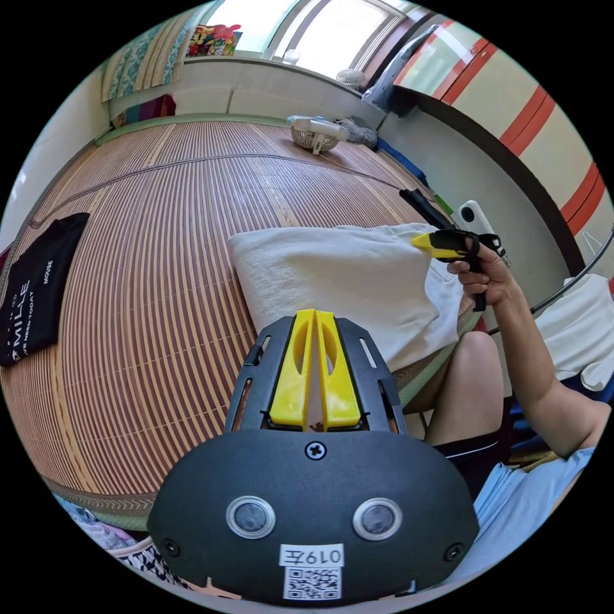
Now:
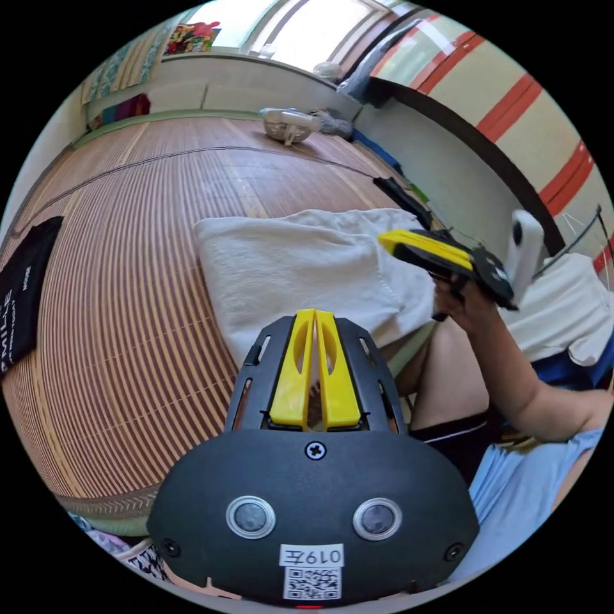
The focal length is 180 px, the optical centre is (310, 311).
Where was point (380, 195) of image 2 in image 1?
[407, 208]
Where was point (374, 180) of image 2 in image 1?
[400, 192]
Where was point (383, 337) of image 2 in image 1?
[408, 356]
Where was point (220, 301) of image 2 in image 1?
[259, 316]
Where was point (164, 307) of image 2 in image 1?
[201, 318]
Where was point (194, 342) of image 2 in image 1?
[231, 354]
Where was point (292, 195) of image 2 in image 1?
[324, 207]
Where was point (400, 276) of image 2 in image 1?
[425, 294]
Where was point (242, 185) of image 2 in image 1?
[274, 196]
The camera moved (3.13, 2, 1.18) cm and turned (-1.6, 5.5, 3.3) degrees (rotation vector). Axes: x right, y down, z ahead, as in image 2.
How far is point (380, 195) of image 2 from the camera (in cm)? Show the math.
Same point in image 1: (407, 208)
Lens distortion: too large to triangulate
Depth by eye ≈ 85.6 cm
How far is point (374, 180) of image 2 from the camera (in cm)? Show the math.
Same point in image 1: (400, 192)
Lens distortion: too large to triangulate
Depth by eye ≈ 91.6 cm
